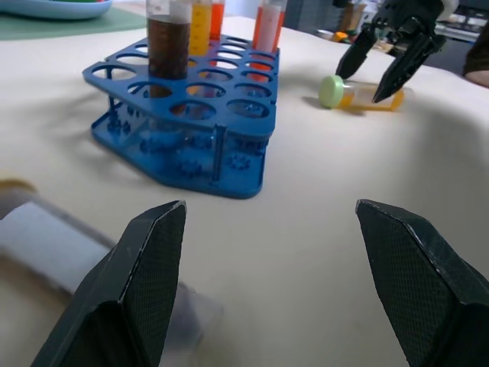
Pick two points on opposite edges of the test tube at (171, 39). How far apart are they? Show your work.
Actual size: about 2.7 cm
Endpoints: (148, 39), (189, 39)
Size in pixels = 189 - 148 = 41 px
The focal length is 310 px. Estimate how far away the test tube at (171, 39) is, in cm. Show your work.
Depth = focal length * actual size / size in pixels = 310 * 2.7 / 41 = 20.4 cm
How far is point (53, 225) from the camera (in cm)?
12.6
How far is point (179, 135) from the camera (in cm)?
21.7
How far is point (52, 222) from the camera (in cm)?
12.7
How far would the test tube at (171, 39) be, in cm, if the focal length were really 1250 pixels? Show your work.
Depth = focal length * actual size / size in pixels = 1250 * 2.7 / 41 = 82.3 cm
